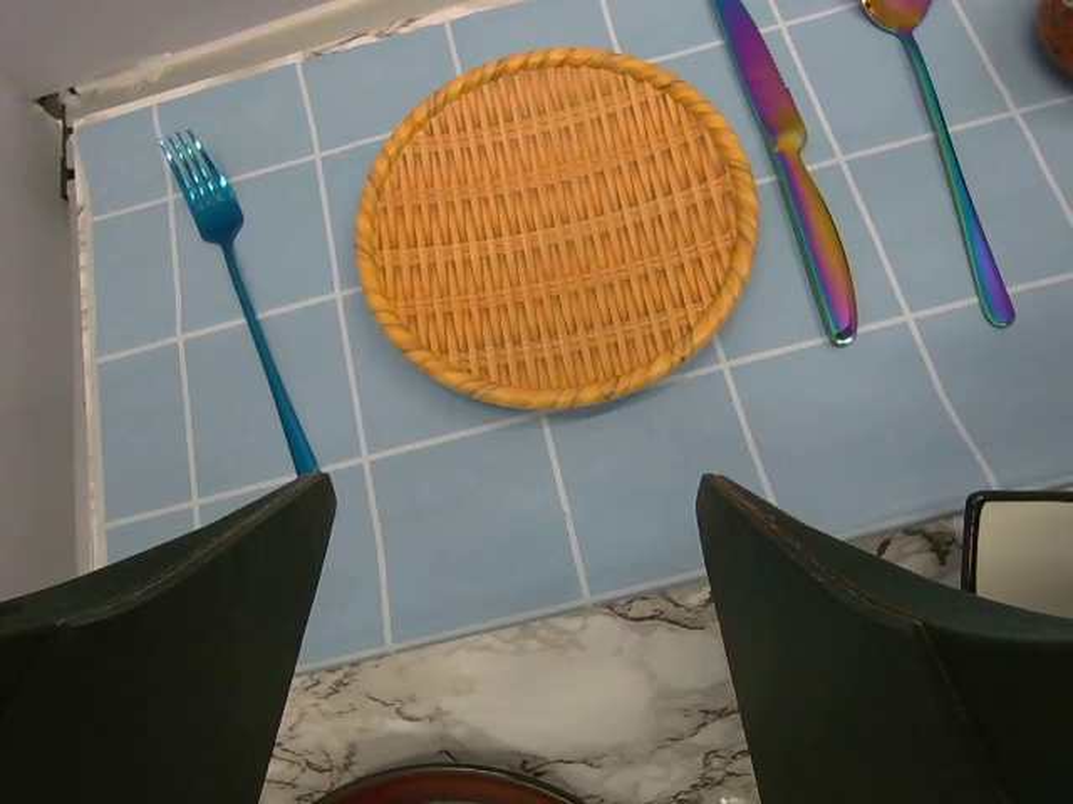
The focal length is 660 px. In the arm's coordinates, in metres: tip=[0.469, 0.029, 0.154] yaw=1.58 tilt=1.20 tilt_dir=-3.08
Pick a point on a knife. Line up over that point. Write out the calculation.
Knife: pixel (773, 104)
Where the gripper would land: (565, 552)
Offset right in the image ≈ 0.105 m
Offset up in the image ≈ 0.207 m
Image right, in the arm's axes = (cos(yaw), sin(yaw)) = (cos(1.58), sin(1.58)) = (-0.009, 1.000)
Image up, in the arm's axes = (-sin(yaw), cos(yaw)) = (-1.000, -0.009)
Move = offset right * image right + offset up * image up = 0.105 * (-0.009, 1.000) + 0.207 * (-1.000, -0.009) = (-0.208, 0.103) m
Target = tip + move = (0.469, 0.029) + (-0.208, 0.103) = (0.261, 0.132) m
Length of the move = sqrt((-0.208)^2 + 0.103^2) = 0.232 m
Lined up already (within 0.02 m)? 0.232 >= 0.02, so no
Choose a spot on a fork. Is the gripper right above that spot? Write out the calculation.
Fork: pixel (210, 196)
Where the gripper would land: (565, 552)
Offset right in the image ≈ -0.174 m
Offset up in the image ≈ 0.176 m
Image right, in the arm's axes = (cos(yaw), sin(yaw)) = (cos(1.58), sin(1.58)) = (-0.009, 1.000)
Image up, in the arm's axes = (-sin(yaw), cos(yaw)) = (-1.000, -0.009)
Move = offset right * image right + offset up * image up = -0.174 * (-0.009, 1.000) + 0.176 * (-1.000, -0.009) = (-0.174, -0.176) m
Target = tip + move = (0.469, 0.029) + (-0.174, -0.176) = (0.295, -0.147) m
Length of the move = sqrt((-0.174)^2 + (-0.176)^2) = 0.247 m
Lined up (within 0.02 m)? 0.247 >= 0.02, so no
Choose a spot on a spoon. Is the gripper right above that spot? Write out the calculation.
Spoon: pixel (1000, 314)
Where the gripper would land: (565, 552)
Offset right in the image ≈ 0.187 m
Offset up in the image ≈ 0.095 m
Image right, in the arm's axes = (cos(yaw), sin(yaw)) = (cos(1.58), sin(1.58)) = (-0.009, 1.000)
Image up, in the arm's axes = (-sin(yaw), cos(yaw)) = (-1.000, -0.009)
Move = offset right * image right + offset up * image up = 0.187 * (-0.009, 1.000) + 0.095 * (-1.000, -0.009) = (-0.097, 0.186) m
Target = tip + move = (0.469, 0.029) + (-0.097, 0.186) = (0.372, 0.215) m
Length of the move = sqrt((-0.097)^2 + 0.186^2) = 0.210 m
Lined up (within 0.02 m)? 0.210 >= 0.02, so no
